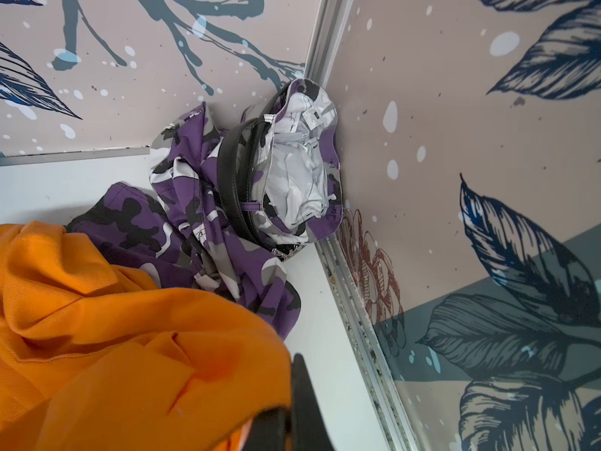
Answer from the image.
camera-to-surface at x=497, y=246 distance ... 22.9 centimetres
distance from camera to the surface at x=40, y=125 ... 41.7 centimetres
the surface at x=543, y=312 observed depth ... 20.6 centimetres
